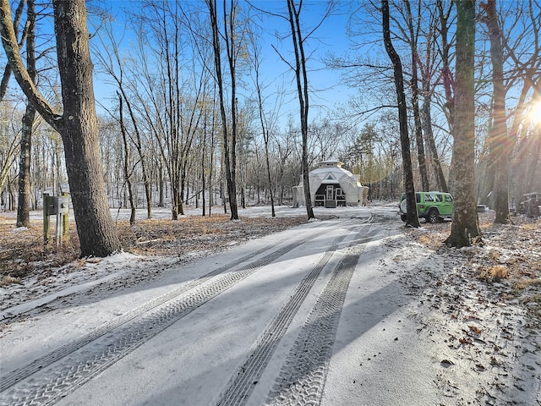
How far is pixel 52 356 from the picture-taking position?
2.17m

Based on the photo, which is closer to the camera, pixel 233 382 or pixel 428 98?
pixel 233 382

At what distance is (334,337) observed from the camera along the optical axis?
244cm

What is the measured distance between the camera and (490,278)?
4090 millimetres

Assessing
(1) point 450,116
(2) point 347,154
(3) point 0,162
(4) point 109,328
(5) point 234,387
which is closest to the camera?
(5) point 234,387

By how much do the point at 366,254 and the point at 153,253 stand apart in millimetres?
4839

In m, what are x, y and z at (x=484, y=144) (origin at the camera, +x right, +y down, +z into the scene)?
(11.56, -3.17, 14.09)

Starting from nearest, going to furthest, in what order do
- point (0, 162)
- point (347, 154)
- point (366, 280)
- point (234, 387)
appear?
point (234, 387) → point (366, 280) → point (0, 162) → point (347, 154)

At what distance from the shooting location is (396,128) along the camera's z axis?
1889 centimetres

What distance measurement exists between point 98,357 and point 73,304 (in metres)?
1.52

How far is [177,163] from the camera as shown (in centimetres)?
1791

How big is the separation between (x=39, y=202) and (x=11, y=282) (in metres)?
50.0

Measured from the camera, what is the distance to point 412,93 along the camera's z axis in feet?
36.4

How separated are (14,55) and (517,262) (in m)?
10.3

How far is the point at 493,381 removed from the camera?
194 cm

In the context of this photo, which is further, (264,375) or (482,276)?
(482,276)

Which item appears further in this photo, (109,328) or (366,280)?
(366,280)

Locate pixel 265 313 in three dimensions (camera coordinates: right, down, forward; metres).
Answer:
(-0.05, 1.22, 2.89)

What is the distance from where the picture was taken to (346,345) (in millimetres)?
2312

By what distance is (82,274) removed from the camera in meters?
4.43

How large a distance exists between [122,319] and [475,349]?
3.45 m

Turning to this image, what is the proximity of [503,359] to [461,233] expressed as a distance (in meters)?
4.86

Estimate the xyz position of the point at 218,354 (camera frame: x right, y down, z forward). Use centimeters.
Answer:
(-43, 125, 215)
